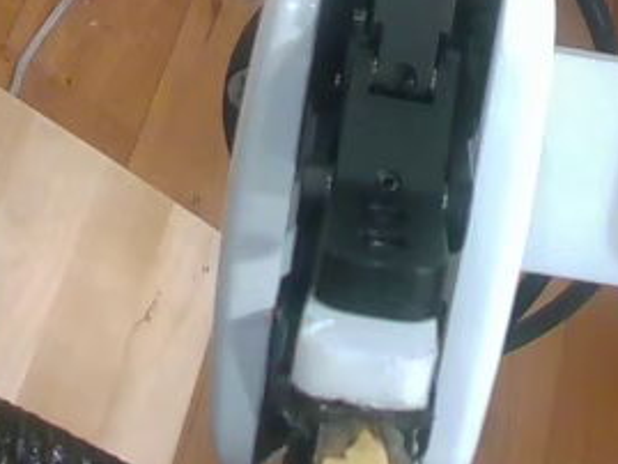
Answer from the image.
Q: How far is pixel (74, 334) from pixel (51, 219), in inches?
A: Close to 2.4 in.
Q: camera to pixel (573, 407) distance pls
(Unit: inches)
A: I'd estimate 88.4 in.
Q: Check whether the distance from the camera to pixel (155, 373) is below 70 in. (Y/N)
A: Y.
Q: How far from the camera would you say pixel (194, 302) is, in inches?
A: It's roughly 30.0 in from the lens.
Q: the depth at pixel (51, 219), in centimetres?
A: Approximately 71.6 cm.
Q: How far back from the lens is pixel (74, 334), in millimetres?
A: It's about 706 mm away.
